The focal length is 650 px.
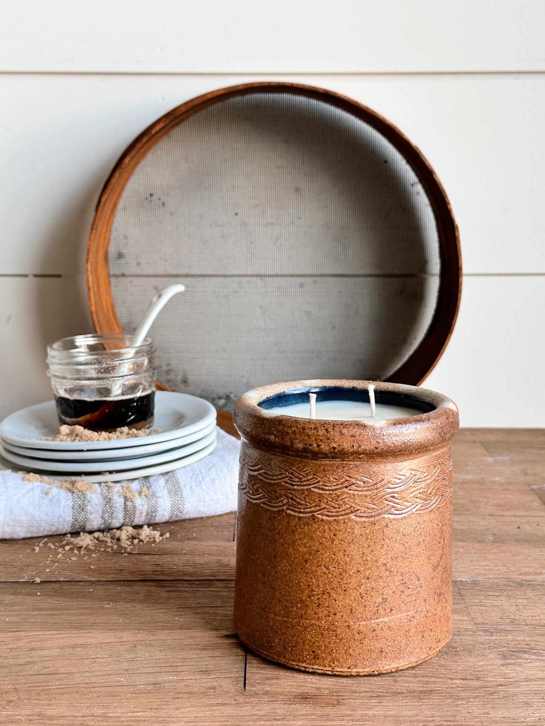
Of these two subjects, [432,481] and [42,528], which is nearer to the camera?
[432,481]

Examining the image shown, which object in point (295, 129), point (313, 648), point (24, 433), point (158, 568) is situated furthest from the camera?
point (295, 129)

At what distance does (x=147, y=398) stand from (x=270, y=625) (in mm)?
340

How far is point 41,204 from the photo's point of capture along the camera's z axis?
829 mm

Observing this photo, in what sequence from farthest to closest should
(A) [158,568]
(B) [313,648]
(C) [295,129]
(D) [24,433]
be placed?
(C) [295,129] → (D) [24,433] → (A) [158,568] → (B) [313,648]

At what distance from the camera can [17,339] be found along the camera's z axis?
86cm

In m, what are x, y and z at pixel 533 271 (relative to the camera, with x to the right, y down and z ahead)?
(0.34, -0.12, 0.85)

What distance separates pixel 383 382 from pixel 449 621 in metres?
0.15

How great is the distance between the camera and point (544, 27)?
0.81 m

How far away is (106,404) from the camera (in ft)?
2.07

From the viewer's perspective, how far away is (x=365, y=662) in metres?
0.34

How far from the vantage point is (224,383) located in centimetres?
83

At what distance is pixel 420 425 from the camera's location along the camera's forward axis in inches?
13.2

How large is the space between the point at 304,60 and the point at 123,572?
638 mm

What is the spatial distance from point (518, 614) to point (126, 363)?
41 centimetres

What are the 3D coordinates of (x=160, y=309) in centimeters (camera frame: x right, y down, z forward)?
(-12, -6, 72)

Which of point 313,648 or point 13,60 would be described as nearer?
point 313,648

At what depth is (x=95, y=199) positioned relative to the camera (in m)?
0.83

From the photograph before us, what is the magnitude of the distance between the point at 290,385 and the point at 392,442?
0.33 feet

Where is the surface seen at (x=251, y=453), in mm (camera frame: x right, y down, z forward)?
(-12, 51, 364)

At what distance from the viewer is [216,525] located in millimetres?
564

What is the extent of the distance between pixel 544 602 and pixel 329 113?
0.58 meters

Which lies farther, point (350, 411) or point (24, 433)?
point (24, 433)
